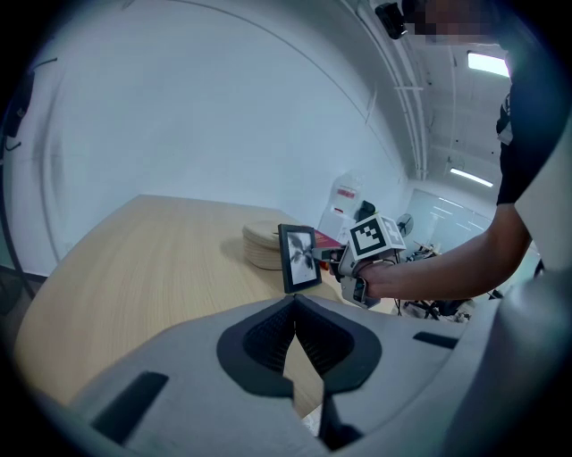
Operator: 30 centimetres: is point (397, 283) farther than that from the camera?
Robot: No.
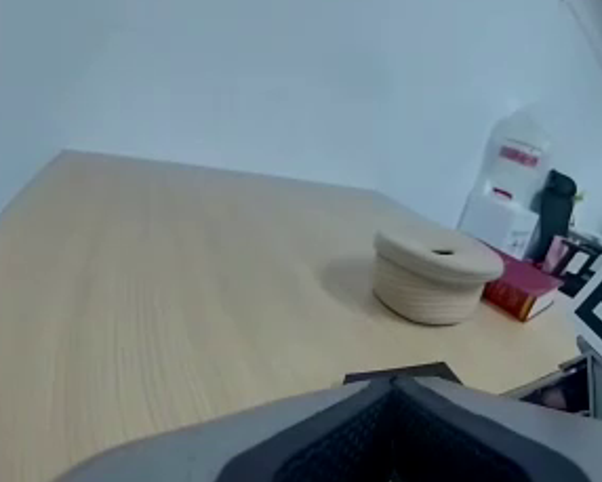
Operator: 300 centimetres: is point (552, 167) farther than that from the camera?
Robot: No.
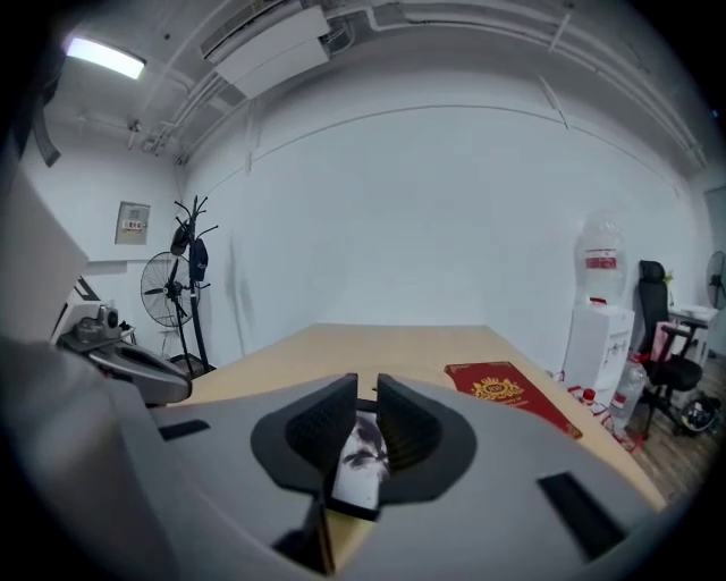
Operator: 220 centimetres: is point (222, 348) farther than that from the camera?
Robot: No.
